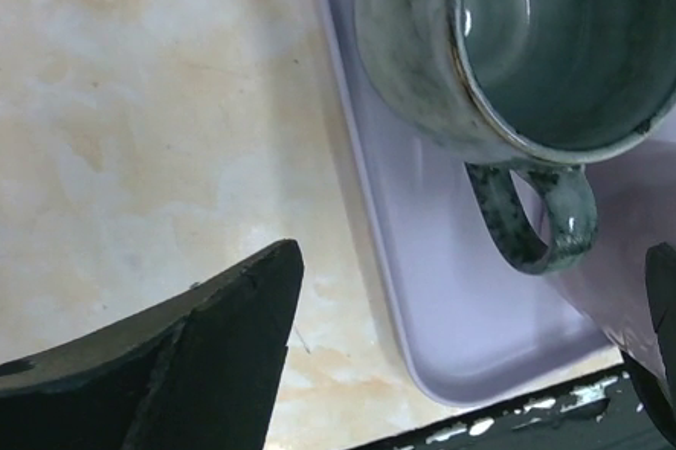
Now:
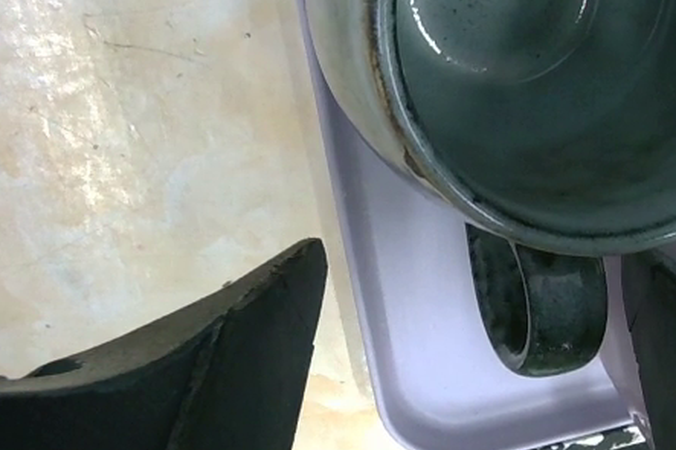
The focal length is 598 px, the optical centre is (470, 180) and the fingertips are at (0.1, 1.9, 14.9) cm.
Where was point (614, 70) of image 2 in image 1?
[556, 67]
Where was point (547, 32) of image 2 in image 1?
[504, 48]
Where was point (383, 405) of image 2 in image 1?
[412, 364]
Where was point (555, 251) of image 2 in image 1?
[565, 161]
